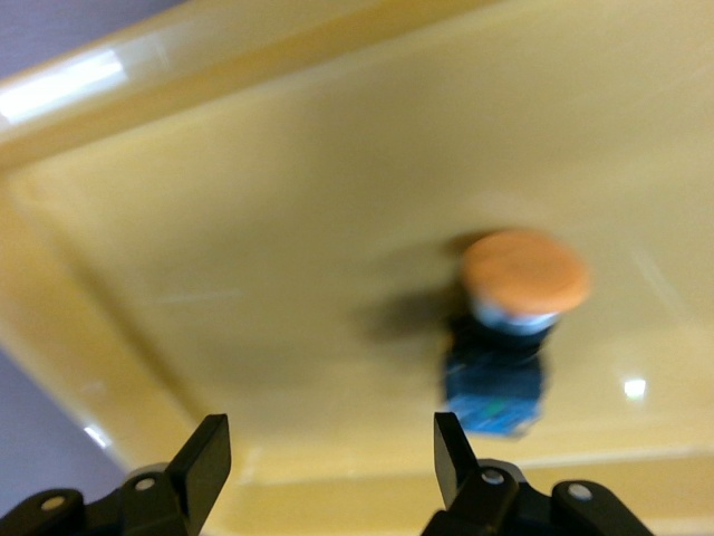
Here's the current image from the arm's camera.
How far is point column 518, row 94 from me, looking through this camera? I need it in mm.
Somewhere near 129 mm.
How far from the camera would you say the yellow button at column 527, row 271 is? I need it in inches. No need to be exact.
About 5 in from the camera.
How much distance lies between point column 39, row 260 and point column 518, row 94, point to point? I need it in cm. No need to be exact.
20 cm or so.
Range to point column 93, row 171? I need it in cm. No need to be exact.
16 cm or so.
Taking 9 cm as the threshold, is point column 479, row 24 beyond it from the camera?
yes
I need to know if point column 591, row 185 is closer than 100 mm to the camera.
no
